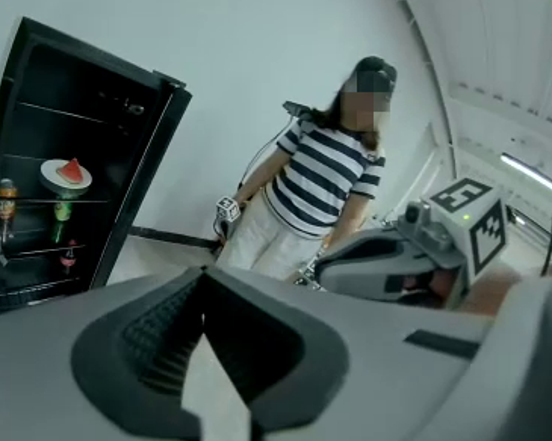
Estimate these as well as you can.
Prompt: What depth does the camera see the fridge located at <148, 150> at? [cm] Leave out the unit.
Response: 50.2

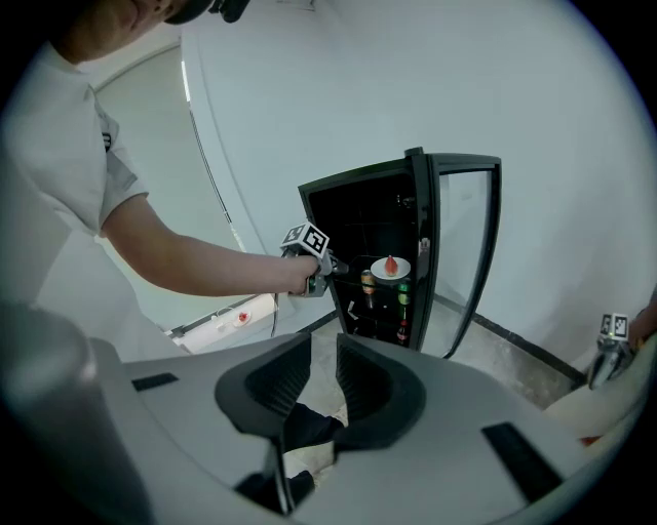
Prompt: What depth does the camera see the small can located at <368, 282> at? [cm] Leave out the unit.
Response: 77.2

